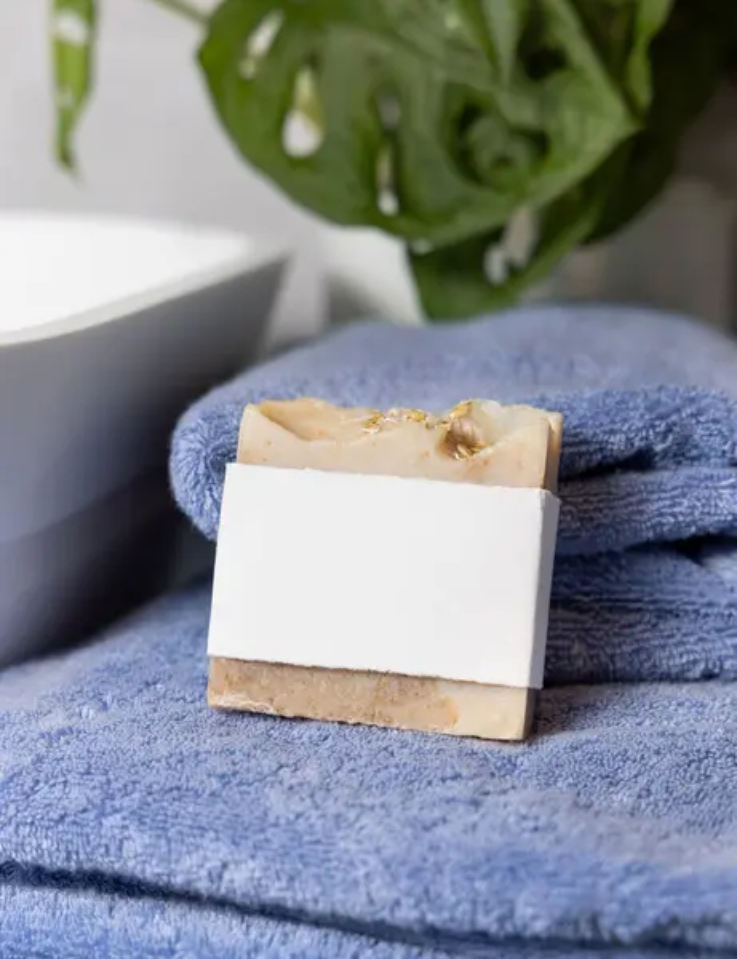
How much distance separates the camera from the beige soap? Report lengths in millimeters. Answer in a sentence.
The beige soap has a depth from the camera of 460 millimeters.
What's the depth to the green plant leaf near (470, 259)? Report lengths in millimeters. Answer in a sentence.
The distance between the camera and the green plant leaf near (470, 259) comes out to 662 millimeters.
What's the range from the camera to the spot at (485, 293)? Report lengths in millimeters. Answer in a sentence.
Along the camera's viewing axis, the spot at (485, 293) is 659 millimeters out.
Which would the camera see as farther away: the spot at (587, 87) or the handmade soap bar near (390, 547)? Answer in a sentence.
Comparing the handmade soap bar near (390, 547) and the spot at (587, 87), the more distant object is the spot at (587, 87).
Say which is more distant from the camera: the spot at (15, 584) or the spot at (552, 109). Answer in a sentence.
Ranking the spot at (15, 584) and the spot at (552, 109) by depth, the farther comes out as the spot at (552, 109).
